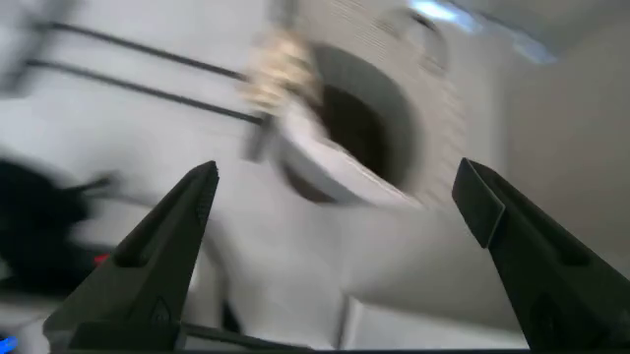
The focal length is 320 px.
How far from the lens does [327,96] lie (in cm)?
99.2

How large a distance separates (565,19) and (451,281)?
121.0cm

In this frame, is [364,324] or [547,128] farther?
[547,128]

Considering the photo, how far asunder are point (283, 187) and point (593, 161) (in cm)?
93.8

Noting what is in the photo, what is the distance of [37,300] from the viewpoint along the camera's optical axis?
16.19 inches

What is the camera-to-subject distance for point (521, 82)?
4.188ft

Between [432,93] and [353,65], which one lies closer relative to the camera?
[432,93]

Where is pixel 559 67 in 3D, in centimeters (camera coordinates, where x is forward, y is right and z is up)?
(112.6, 88.4, 39.6)

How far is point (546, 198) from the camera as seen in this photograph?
41.48 inches

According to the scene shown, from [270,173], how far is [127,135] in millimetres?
442

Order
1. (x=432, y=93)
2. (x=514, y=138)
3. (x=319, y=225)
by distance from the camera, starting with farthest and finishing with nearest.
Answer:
(x=514, y=138) > (x=319, y=225) > (x=432, y=93)

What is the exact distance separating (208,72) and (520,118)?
3.874 feet

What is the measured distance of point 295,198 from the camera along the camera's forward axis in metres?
1.017

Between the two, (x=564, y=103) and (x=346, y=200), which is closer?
(x=346, y=200)

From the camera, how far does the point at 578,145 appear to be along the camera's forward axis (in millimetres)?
996

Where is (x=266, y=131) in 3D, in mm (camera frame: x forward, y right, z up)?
(1039, -151, 151)

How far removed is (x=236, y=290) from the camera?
2.959 feet

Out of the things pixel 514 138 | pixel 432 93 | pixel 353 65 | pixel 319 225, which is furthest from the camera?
pixel 514 138

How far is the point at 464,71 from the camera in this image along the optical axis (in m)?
1.338

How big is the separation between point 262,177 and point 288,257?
0.261 m

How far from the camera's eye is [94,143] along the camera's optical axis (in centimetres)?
92.3

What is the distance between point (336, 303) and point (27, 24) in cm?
128.1

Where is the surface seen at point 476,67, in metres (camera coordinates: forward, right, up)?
(1.362, 0.707, 0.476)
